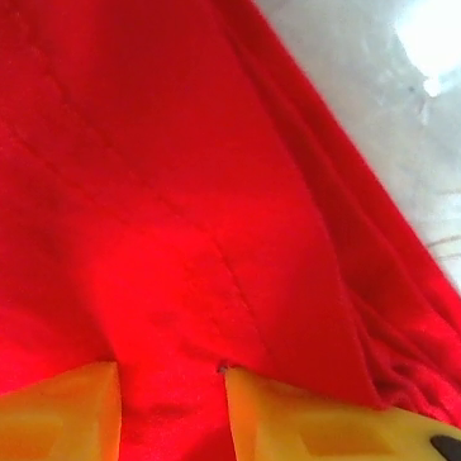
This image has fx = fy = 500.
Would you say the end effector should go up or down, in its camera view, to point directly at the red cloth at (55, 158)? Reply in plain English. Direction: up.
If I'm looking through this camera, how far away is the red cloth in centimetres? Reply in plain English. Close to 6.1 cm.
